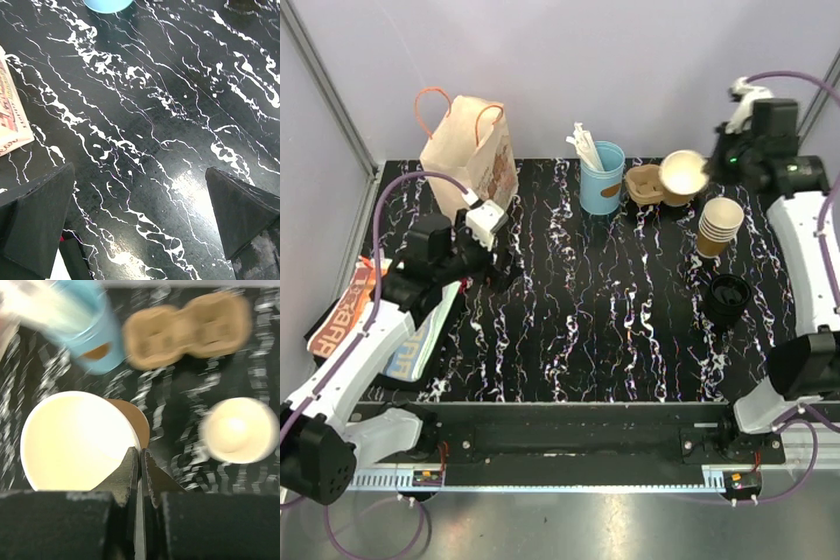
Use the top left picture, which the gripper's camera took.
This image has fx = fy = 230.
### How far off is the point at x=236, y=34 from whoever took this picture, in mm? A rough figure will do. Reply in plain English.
It's 406 mm away.

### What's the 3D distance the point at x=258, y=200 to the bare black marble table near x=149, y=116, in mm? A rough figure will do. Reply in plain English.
Around 293 mm.

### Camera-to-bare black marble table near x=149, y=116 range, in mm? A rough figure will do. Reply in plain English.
It's roughly 372 mm from the lens.

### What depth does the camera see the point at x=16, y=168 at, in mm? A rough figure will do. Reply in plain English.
359 mm from the camera.

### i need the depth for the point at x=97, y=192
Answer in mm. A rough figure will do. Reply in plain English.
345 mm.

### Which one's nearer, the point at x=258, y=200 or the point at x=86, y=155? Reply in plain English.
Closer: the point at x=258, y=200

